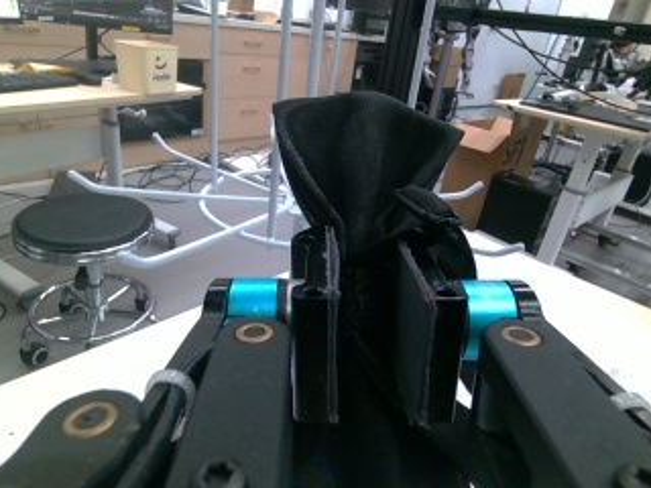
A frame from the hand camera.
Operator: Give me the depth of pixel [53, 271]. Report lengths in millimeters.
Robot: 1551
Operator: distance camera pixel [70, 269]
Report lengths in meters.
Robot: 1.550
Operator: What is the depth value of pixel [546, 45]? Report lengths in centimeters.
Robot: 442.7
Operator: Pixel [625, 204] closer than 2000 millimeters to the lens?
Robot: no
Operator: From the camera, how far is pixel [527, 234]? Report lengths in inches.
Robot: 84.3
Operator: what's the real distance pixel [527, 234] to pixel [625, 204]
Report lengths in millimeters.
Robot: 1214
